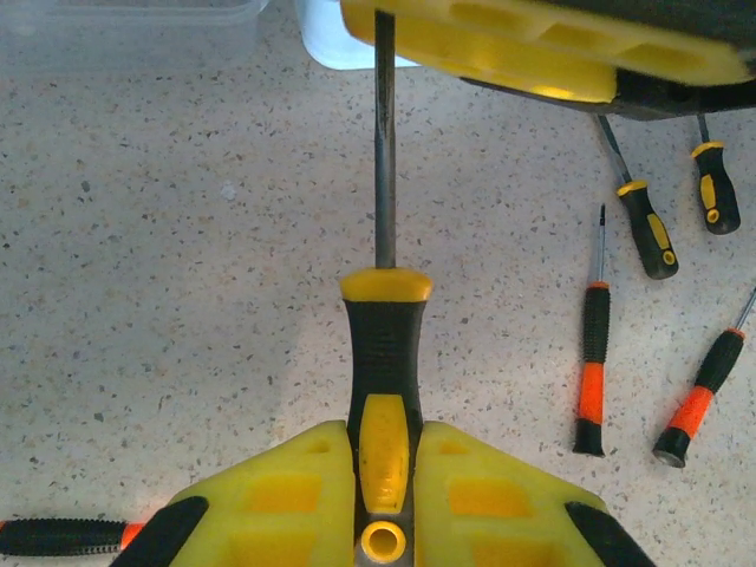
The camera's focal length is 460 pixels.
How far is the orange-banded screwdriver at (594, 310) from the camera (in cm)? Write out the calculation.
Actual size ≈ 13.5 cm
Endpoints: (588, 454), (599, 221)
Apparent size = √((599 − 588)² + (454 − 221)²) = 233 px
Distance = focal length × actual size ÷ apparent size = 460 × 13.5 ÷ 233 = 26.7 cm
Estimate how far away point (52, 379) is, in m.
0.194
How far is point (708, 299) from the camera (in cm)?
28.5
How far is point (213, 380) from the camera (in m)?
0.209
